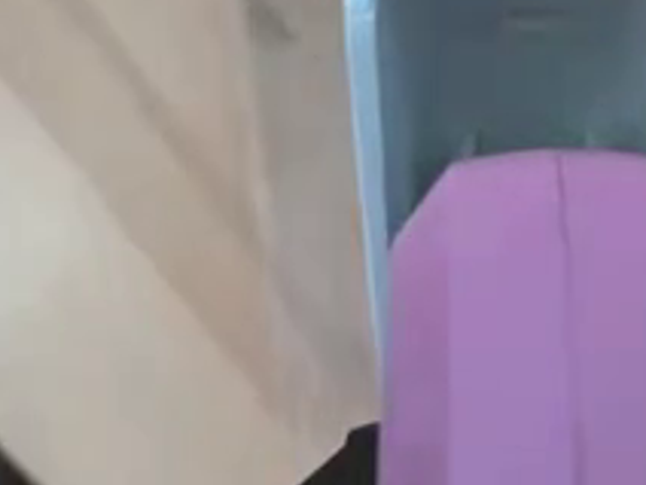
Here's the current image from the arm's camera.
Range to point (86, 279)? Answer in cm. 20.2 cm
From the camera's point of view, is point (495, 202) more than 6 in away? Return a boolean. False
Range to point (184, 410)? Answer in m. 0.212 m
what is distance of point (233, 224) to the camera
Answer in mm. 186 mm
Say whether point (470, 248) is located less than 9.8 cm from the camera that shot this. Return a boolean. True
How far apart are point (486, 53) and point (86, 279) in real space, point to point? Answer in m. 0.131 m
